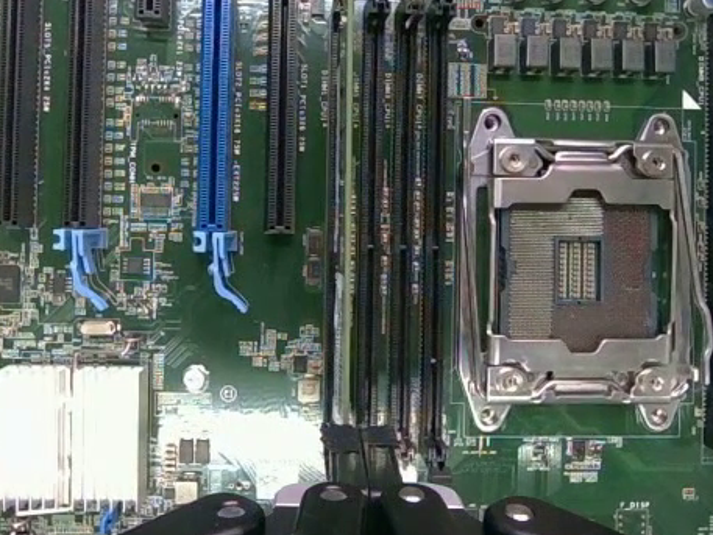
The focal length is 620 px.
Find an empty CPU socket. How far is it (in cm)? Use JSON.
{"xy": [581, 256], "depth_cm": 19.8}
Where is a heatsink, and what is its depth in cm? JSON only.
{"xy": [67, 437], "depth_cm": 18.4}
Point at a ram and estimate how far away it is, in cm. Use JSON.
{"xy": [344, 192], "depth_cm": 19.4}
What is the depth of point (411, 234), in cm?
19.6
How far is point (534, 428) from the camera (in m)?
0.198
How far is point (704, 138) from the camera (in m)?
0.202
